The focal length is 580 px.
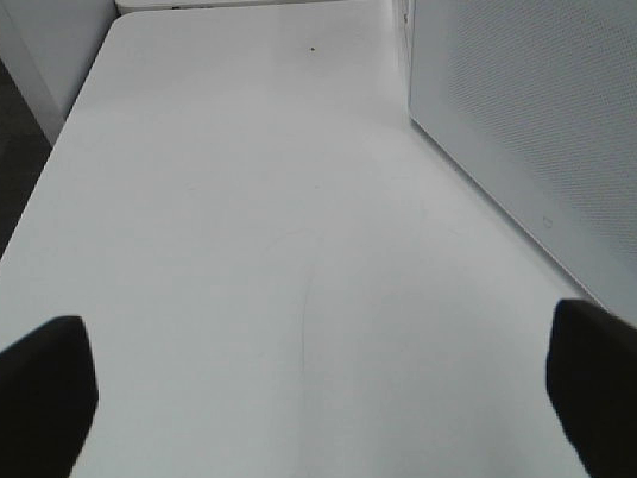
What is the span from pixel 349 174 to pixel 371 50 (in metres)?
0.185

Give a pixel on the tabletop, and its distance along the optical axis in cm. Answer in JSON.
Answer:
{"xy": [254, 200], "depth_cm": 48.5}

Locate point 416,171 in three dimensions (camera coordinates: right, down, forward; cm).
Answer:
(8.2, -5.6, 49.0)

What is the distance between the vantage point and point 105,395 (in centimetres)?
38.4

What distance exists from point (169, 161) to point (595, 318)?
1.523 feet

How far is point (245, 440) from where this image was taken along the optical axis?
1.171 ft

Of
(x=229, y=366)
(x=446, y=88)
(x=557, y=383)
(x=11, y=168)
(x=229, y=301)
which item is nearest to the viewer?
(x=557, y=383)

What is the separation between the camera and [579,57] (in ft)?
1.052

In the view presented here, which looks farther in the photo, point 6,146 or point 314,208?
point 6,146

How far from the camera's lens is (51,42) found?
571 millimetres

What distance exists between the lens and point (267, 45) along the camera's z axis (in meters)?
0.633

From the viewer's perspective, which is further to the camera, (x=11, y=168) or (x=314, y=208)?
(x=11, y=168)

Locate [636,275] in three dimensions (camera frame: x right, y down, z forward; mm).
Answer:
(188, 21, 349)

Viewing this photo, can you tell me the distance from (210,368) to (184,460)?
0.059 m

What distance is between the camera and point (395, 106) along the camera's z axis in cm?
54.9

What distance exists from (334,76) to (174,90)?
0.164m

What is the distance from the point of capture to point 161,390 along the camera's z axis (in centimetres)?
38.3

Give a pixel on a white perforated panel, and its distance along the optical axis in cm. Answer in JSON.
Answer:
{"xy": [562, 118], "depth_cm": 35.2}

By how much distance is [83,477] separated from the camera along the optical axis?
0.352 m
